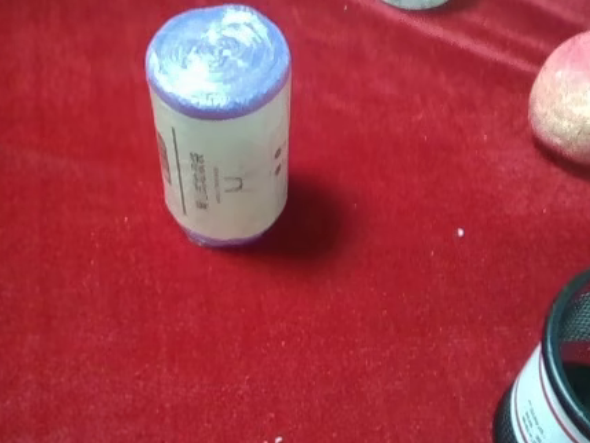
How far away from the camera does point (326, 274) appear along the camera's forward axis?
1.459ft

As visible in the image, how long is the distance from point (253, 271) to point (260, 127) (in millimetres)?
95

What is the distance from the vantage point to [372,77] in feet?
1.727

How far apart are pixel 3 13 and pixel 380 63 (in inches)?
9.63

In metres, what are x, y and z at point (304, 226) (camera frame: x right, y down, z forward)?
(0.005, 0.003, 0.461)

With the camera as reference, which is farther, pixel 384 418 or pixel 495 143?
pixel 495 143

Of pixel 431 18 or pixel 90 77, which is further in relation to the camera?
pixel 431 18

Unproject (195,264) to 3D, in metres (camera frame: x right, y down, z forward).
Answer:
(-0.053, 0.023, 0.444)

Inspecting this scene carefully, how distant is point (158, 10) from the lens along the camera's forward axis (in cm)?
55.1

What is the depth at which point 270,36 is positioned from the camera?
37.9 cm

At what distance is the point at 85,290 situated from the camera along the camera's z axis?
431 mm

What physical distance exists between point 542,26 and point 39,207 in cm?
34.0

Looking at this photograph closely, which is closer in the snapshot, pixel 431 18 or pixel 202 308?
pixel 202 308

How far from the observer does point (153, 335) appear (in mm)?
419

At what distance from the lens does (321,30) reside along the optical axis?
54.7cm

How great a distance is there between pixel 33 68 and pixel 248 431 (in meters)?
0.269

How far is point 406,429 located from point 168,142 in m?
0.177

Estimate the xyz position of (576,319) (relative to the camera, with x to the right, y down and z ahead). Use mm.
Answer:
(123, 43, 369)

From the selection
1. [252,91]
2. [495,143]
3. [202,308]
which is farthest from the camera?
[495,143]

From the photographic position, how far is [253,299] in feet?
1.423

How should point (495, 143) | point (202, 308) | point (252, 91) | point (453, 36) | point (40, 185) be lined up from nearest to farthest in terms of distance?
point (252, 91) → point (202, 308) → point (40, 185) → point (495, 143) → point (453, 36)

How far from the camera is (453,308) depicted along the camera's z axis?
436 millimetres

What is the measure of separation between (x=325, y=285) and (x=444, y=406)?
0.087 m
